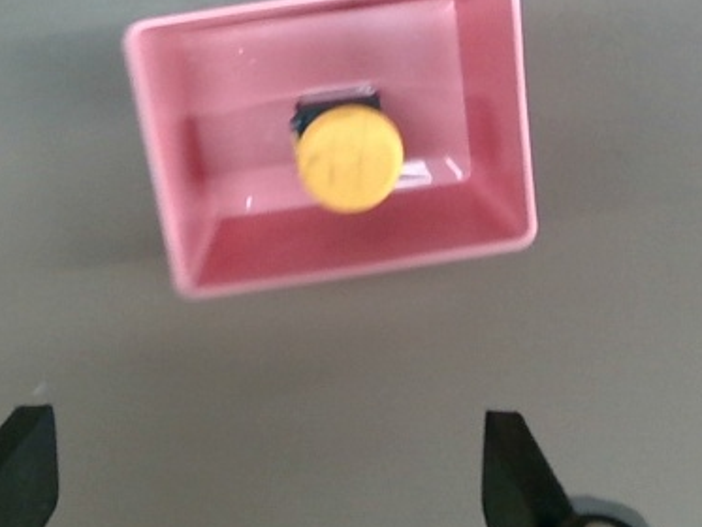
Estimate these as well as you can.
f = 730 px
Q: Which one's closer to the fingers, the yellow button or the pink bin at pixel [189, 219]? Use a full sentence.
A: From the fingertips, the nearer of the yellow button and the pink bin is the yellow button.
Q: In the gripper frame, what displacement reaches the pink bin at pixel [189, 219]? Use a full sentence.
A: It's 1.8 inches to the left, 0.8 inches up and 5.8 inches forward.
